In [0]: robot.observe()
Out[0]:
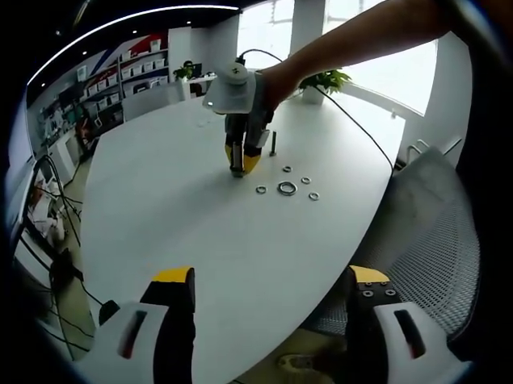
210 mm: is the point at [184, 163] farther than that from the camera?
yes
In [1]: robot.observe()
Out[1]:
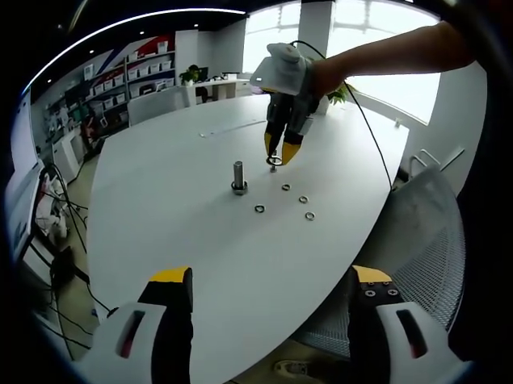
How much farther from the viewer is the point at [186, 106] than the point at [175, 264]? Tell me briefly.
762 mm more distance.
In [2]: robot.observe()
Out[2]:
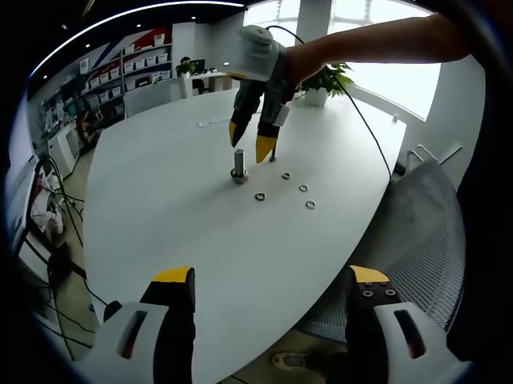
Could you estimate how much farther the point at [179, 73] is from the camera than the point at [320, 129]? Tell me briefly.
About 1959 mm further away.
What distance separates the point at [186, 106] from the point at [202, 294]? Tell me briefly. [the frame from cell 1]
Roughly 1146 mm in a straight line.
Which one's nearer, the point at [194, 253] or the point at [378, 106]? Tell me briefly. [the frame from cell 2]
The point at [194, 253] is nearer.
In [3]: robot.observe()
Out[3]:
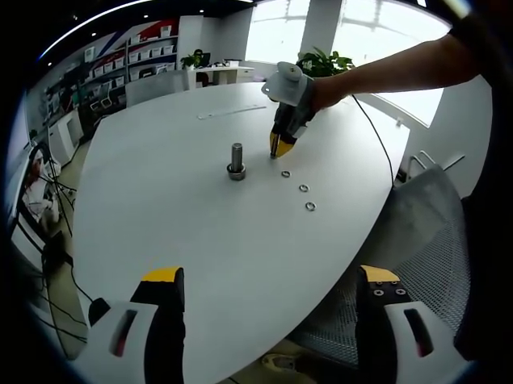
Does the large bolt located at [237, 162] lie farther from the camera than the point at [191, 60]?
no
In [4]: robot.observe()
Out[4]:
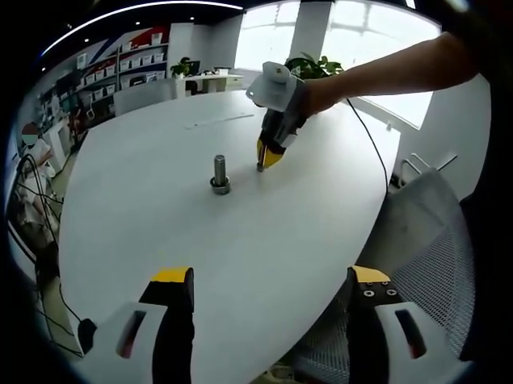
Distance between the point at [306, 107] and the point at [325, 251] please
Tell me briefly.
Somewhere around 227 mm.
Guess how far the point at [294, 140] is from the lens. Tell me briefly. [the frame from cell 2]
503 mm.
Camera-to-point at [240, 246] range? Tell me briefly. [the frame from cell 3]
Depth: 224 mm.
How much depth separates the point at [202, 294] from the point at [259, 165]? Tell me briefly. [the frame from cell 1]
241 mm behind.
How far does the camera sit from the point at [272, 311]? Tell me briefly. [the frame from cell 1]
Approximately 180 mm.
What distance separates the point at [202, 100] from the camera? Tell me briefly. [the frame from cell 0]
Estimated at 908 mm.
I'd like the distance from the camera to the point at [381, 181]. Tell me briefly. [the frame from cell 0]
Close to 335 mm.
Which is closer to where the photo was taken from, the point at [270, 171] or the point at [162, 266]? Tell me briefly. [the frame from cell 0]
It looks like the point at [162, 266] is nearer.
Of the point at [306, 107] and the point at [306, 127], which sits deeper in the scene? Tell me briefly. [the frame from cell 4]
The point at [306, 127] is further.
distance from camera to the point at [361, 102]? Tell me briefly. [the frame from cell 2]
The camera is 1485 mm from the point at [361, 102].
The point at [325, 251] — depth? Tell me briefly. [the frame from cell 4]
Looks like 227 mm.
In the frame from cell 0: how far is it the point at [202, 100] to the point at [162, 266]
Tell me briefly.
About 995 mm.
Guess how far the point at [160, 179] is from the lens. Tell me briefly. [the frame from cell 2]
Approximately 343 mm.
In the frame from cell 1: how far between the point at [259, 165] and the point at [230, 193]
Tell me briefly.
Around 126 mm, point to point.
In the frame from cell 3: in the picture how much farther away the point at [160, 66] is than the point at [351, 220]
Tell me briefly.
It's 2949 mm farther away.
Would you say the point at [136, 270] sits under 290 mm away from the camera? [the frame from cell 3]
yes
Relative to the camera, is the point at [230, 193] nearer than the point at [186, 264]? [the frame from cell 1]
no
